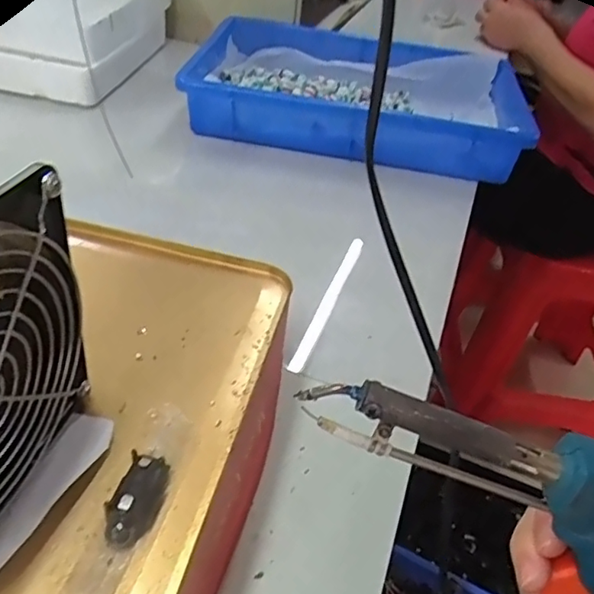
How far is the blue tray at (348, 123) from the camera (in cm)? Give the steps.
Opposite edges: (179, 71), (538, 130)
Physical size ≈ 42.0 cm
Size in the image = √((538 - 179)² + (130 - 71)²) = 364 px
Focal length ≈ 580 px
Depth = focal length · physical size / size in the image = 580 · 42.0 / 364 = 66.9 cm
